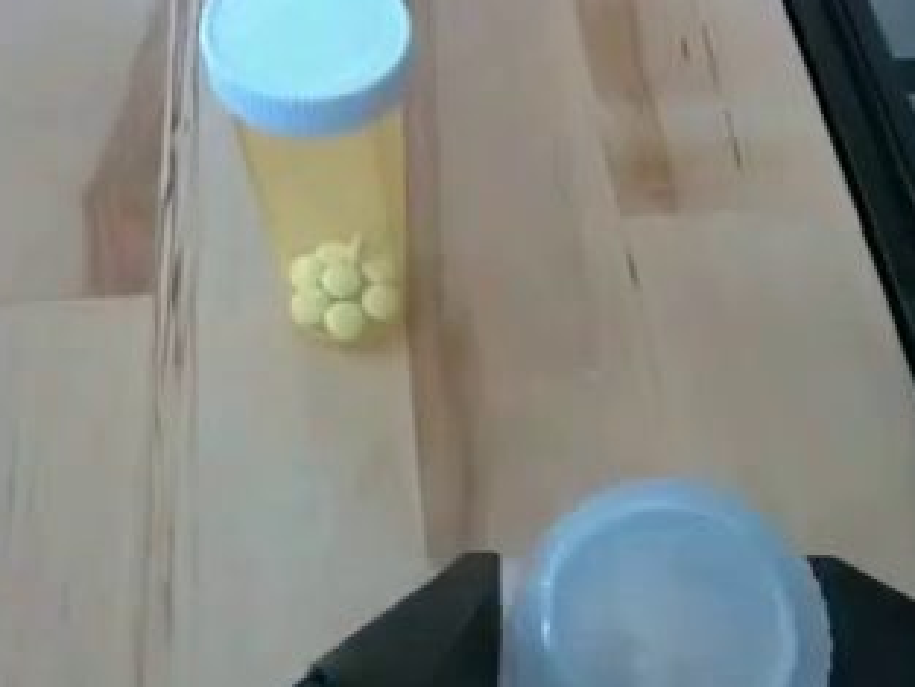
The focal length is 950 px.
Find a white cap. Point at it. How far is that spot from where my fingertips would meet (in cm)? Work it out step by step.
Where the fingertips would meet: pixel (666, 603), depth ~ 11.0 cm
White cap: pixel (302, 33), depth ~ 12.1 cm
Forward = object depth - fingertip depth = 12.1 - 11.0 = 1.1 cm
Right of the fingertips ~ -4.6 cm
Down from the fingertips ~ -7.1 cm
Straight-line distance = sqrt(forward**2 + right**2 + down**2) = sqrt(1.1**2 + (-4.6)**2 + (-7.1)**2) = 8.5 cm
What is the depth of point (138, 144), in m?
0.19
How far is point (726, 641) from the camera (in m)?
0.09
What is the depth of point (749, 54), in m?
0.22
